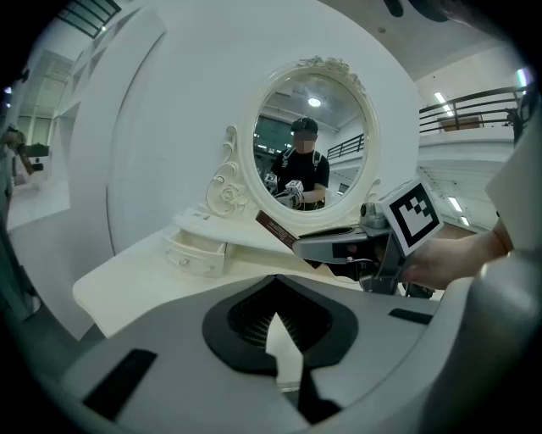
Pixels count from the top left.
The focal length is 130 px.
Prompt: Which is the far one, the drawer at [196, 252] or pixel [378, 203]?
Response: the drawer at [196, 252]

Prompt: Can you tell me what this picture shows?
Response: A fisheye view shows a hand-held gripper with a black-and-white marker holding a slim brown item over a cream dressing table, with a person reflected in its ornate mirror.

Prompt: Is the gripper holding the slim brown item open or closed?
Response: Closed on the item

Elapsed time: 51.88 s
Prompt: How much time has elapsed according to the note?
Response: The elapsed time is 51.88 s.

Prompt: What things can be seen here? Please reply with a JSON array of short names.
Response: ["dressing table", "ornate oval mirror", "small drawer", "gripper", "black-and-white square marker", "slim brown item", "person's reflection", "hand", "railing", "ceiling lights"]

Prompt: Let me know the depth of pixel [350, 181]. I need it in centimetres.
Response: 46.8 cm

